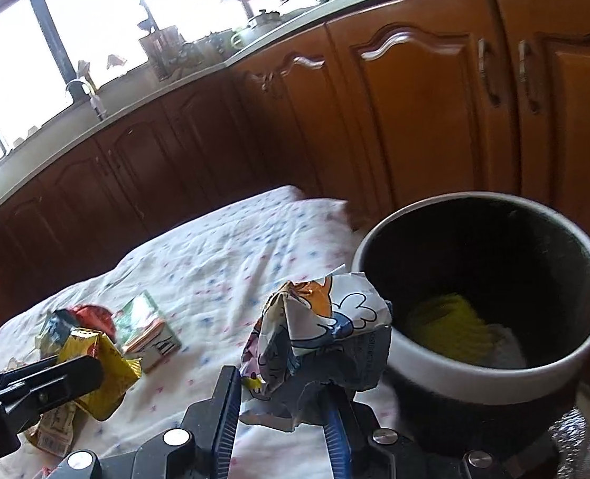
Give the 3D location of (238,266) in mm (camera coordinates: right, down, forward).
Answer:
(-61, 29, 351)

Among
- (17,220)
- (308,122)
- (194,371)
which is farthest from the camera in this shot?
(17,220)

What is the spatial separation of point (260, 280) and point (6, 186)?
225.7 cm

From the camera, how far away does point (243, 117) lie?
1555 mm

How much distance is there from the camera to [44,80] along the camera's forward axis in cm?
151.3

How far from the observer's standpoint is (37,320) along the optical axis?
44.1cm

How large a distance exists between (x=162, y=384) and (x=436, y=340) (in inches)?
9.86

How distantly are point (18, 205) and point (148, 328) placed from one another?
1553 millimetres

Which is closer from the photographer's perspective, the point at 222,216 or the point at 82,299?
the point at 82,299

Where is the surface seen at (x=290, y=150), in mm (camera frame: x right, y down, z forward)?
(-14, -369, 1319)

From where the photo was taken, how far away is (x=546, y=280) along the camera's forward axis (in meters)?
0.232

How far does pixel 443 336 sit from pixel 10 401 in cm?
32.9

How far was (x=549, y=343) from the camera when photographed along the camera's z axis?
8.89 inches

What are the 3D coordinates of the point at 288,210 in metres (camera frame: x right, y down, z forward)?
(-0.009, -0.037, 0.419)

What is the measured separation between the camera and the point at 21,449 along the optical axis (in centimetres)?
20.1

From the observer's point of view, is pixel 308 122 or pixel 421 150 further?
pixel 308 122

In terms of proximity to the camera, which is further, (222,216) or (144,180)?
(144,180)

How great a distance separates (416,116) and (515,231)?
44.1 centimetres

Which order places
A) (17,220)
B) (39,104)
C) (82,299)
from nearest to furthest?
(82,299), (17,220), (39,104)

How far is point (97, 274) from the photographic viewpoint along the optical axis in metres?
1.471

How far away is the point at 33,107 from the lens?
5.028 ft

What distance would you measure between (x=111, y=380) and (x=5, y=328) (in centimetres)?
64.0

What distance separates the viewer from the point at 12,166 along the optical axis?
1.499 m
